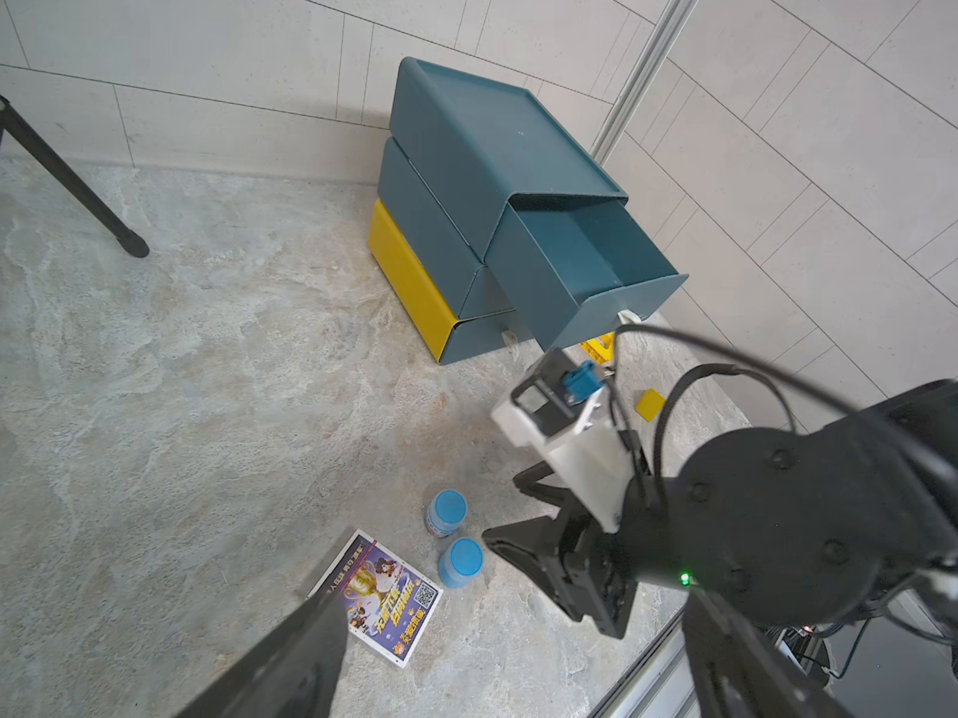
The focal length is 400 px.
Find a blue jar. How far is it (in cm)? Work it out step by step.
Position in the image: (447, 507)
Endpoints: (430, 532), (461, 494)
Size in the image = √((461 - 430)² + (532 - 494)²) = 49 px
True size ≈ 4.0 cm
Distance = focal length · true size / size in the image = 400 · 4.0 / 49 = 32.7 cm
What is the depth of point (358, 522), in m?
0.341
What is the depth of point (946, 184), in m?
0.516
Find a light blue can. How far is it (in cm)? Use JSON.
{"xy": [459, 564], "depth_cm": 32.8}
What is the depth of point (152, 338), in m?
0.351
